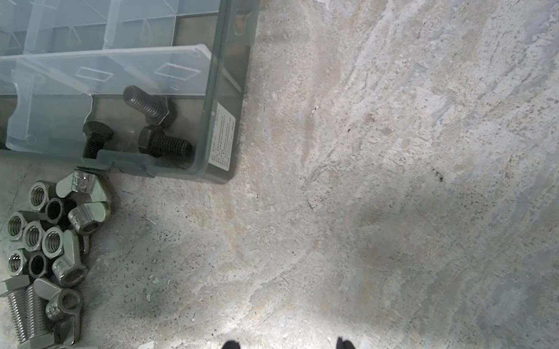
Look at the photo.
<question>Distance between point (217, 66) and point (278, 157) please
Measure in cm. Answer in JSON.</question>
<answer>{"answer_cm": 6.6}</answer>
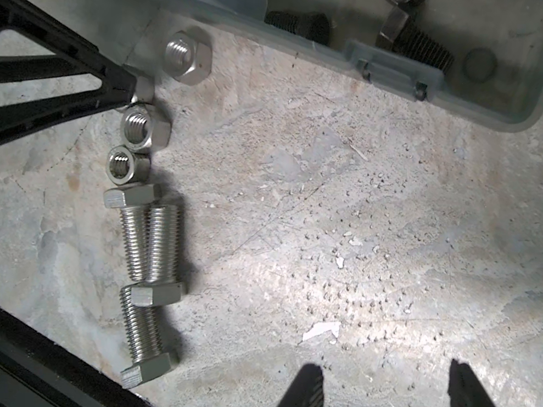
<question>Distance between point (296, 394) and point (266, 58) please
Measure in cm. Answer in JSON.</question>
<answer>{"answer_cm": 16.8}</answer>
